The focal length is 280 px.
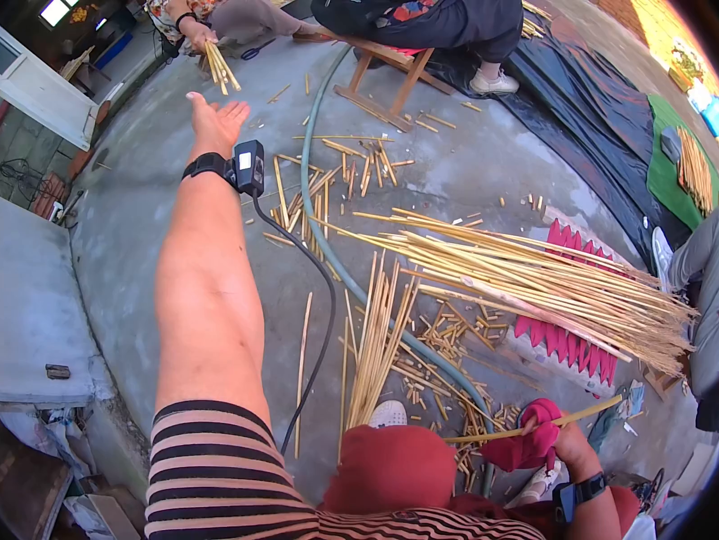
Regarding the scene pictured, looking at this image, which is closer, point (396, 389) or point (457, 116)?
point (396, 389)

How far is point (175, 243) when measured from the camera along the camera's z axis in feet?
0.623

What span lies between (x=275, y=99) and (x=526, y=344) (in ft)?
3.642

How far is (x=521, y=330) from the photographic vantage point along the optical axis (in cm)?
36.9

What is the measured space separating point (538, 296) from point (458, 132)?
63.5 centimetres

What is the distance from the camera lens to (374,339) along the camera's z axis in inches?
25.77

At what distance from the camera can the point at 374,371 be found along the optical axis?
25.12 inches

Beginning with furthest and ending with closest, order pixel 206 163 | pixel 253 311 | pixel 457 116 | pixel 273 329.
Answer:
pixel 457 116, pixel 273 329, pixel 206 163, pixel 253 311

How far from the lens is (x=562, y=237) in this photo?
1.266 ft

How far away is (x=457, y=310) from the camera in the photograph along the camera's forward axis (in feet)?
2.147

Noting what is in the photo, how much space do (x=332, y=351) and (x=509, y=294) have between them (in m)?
0.457

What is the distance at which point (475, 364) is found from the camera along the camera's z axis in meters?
0.624

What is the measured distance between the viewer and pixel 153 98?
114.6cm

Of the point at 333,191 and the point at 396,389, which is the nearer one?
the point at 396,389

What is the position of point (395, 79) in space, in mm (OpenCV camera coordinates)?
(148, -718, 863)

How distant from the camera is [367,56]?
732 mm

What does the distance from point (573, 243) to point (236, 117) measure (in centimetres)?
62.4

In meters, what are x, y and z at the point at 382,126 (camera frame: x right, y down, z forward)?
(0.078, -0.459, 0.799)

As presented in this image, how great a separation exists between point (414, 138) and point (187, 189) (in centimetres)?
72.3

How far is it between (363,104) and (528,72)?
2.122 feet

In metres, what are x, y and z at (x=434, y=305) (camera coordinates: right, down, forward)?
(0.186, 0.088, 0.666)

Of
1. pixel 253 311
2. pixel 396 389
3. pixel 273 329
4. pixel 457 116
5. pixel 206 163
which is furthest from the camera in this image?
pixel 457 116

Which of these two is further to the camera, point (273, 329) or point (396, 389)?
point (273, 329)
